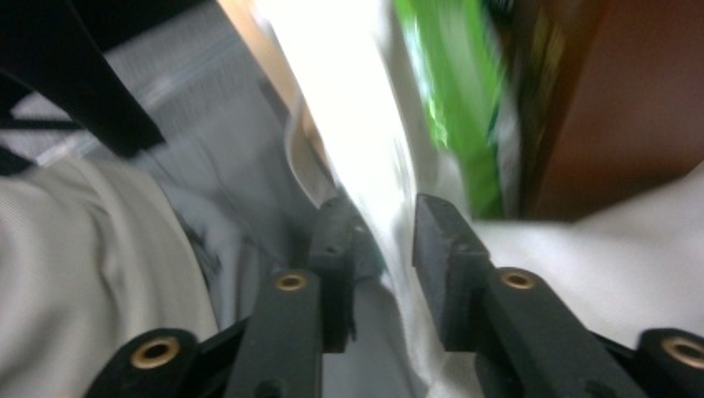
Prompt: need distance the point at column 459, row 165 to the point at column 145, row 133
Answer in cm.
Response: 37.5 cm.

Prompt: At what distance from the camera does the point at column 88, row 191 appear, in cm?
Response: 25.8 cm.

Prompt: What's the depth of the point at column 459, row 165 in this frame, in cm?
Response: 14.8 cm.

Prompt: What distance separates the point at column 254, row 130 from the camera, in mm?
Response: 333 mm.

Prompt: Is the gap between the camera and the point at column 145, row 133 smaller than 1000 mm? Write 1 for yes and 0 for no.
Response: 1

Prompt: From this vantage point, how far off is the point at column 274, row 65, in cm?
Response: 30.5 cm.

